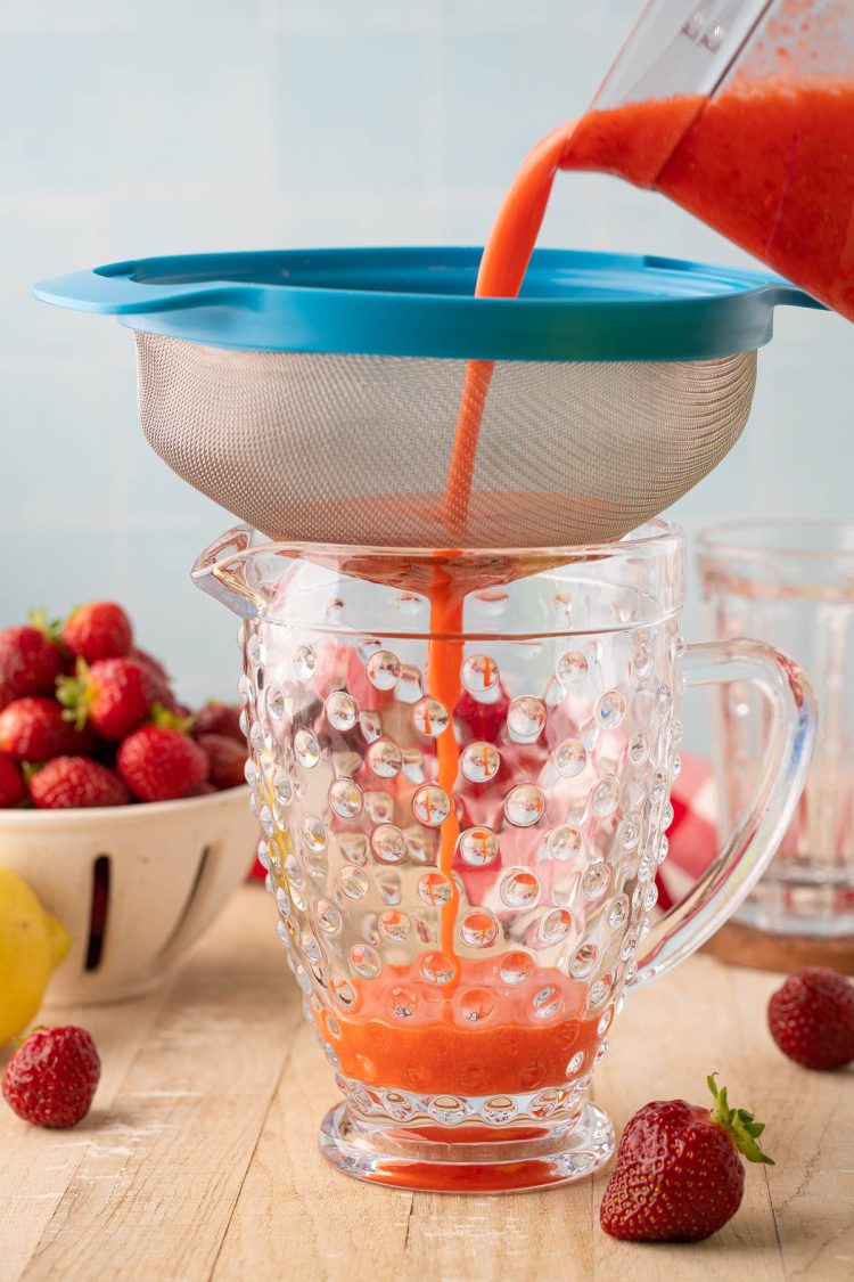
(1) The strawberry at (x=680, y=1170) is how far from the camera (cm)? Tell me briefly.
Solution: I'd say 78.0 centimetres.
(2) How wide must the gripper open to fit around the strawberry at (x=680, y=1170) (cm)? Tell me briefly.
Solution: Around 4.2 centimetres across.
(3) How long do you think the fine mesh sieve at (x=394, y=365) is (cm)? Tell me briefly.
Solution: Around 21.4 centimetres, longest side.
